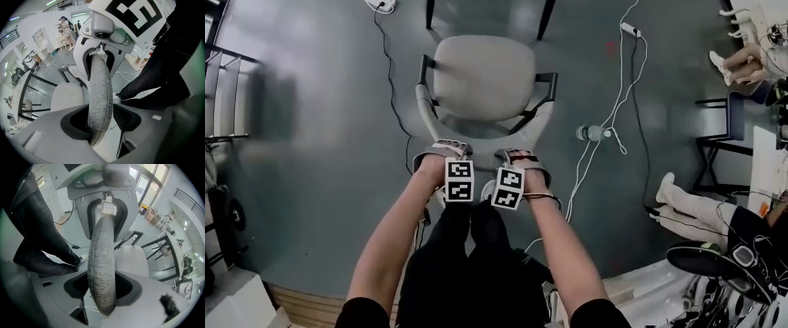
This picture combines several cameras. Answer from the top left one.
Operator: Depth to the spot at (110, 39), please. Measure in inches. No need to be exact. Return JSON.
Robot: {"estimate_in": 3}
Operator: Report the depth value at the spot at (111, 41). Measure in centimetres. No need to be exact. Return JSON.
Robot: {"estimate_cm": 8}
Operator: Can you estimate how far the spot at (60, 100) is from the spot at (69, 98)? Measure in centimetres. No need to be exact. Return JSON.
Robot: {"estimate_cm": 11}
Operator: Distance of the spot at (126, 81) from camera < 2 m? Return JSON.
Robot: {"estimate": true}
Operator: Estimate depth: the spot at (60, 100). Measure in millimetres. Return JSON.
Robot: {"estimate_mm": 399}
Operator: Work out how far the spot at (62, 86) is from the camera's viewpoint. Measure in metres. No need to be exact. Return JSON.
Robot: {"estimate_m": 0.47}
